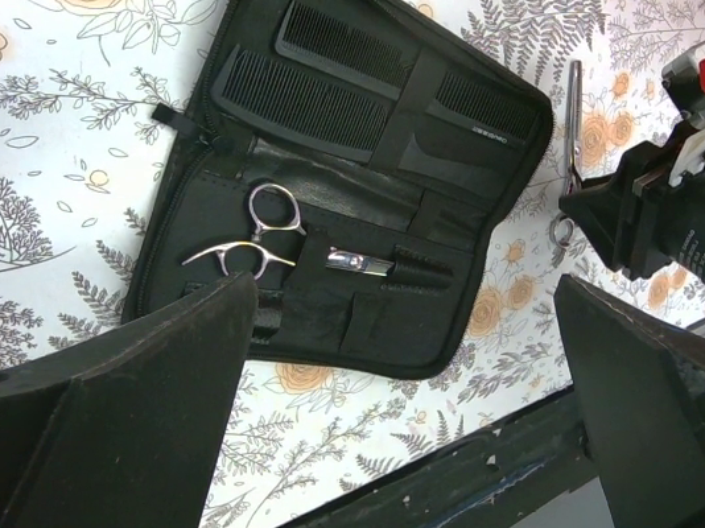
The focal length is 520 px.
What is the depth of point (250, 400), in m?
0.308
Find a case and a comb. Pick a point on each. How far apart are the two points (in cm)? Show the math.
Case: pixel (334, 94), depth: about 27.3 cm
Comb: pixel (287, 103), depth: about 26.1 cm
Difference across the image: about 2.3 cm
Depth difference = 27.3 - 26.1 = 1.2 cm
Distance = sqrt(difference across the image^2 + depth difference^2) = sqrt(2.3^2 + 1.2^2) = 2.6 cm
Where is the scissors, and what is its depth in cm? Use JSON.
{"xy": [339, 259], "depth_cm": 30.6}
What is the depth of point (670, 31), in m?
0.463
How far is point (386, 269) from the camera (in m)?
0.330
